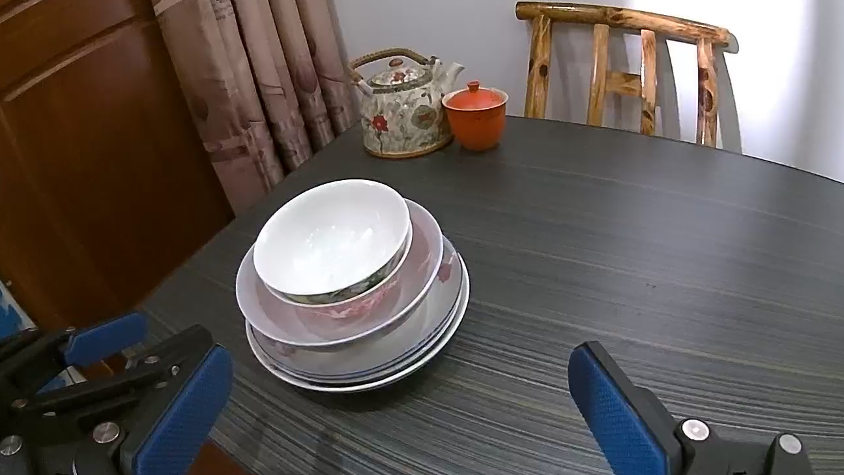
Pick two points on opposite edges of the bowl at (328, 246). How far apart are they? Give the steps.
True size ≈ 11.0 cm
Opposite edges: (258, 274), (407, 210)
Size in pixels = √((407 − 258)² + (274 − 210)²) = 162 px
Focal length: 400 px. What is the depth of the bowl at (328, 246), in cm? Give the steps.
Depth = focal length × true size / size in pixels = 400 × 11.0 / 162 = 27.2 cm
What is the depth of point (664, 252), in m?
0.326
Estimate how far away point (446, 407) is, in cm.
25.5
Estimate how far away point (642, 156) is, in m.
0.463
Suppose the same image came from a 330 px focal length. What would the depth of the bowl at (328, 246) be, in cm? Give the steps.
Depth = focal length × true size / size in pixels = 330 × 11.0 / 162 = 22.4 cm
